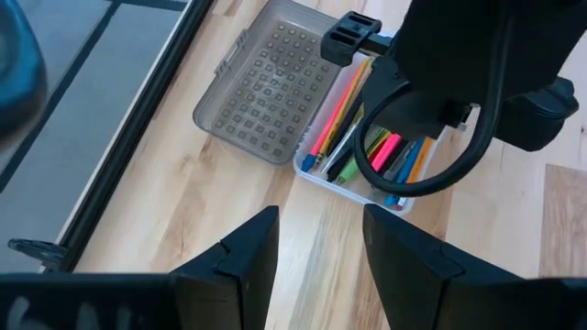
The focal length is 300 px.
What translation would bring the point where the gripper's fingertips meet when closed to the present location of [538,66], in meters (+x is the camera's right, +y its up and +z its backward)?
(0.084, 0.058, -0.004)

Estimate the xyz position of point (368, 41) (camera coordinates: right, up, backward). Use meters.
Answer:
(0.061, 0.106, -0.249)

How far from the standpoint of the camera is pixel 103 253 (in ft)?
1.175

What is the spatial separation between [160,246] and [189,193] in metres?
0.070

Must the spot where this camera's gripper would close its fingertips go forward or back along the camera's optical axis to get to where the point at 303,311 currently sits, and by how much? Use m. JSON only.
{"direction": "forward", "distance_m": 0.196}

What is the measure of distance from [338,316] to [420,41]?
0.882 ft

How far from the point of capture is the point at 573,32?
10.2cm

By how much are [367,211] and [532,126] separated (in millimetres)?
165

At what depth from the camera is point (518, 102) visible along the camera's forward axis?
0.189 metres

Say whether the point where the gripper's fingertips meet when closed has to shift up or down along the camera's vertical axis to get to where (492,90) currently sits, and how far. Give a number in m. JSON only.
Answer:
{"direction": "up", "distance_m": 0.051}

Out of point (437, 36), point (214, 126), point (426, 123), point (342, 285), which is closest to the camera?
point (437, 36)

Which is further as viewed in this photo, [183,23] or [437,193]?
[183,23]

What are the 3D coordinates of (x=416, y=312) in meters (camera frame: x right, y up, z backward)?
(0.029, -0.034, -0.069)

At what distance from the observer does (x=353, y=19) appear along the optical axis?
0.259 m

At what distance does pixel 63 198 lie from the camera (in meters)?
1.371

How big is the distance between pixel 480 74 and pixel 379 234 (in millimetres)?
86

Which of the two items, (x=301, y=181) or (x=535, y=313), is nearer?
(x=535, y=313)

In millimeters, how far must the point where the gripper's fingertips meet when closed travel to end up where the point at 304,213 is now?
234

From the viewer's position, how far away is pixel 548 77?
0.379 feet

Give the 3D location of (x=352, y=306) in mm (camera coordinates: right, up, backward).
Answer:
(58, -141, -301)

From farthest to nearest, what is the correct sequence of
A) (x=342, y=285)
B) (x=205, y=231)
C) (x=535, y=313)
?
(x=205, y=231), (x=342, y=285), (x=535, y=313)

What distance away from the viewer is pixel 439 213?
320mm

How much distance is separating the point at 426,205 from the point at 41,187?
174.7 cm

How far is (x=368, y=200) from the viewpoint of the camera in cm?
33.3

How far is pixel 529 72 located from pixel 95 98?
187.7 cm

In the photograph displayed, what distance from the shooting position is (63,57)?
1.702 meters

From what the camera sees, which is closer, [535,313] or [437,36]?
[535,313]
